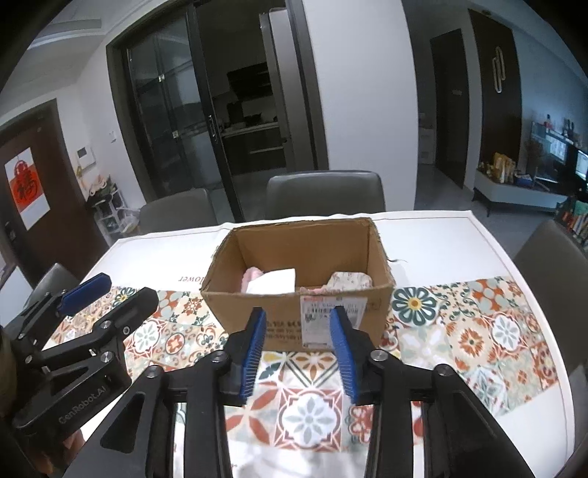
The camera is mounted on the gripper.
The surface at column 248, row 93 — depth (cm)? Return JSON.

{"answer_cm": 280.2}

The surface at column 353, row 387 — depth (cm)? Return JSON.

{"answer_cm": 7.3}

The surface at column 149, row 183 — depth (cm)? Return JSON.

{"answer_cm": 159.9}

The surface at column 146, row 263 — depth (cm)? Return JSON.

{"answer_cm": 61.5}

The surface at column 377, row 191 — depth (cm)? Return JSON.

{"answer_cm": 61.8}

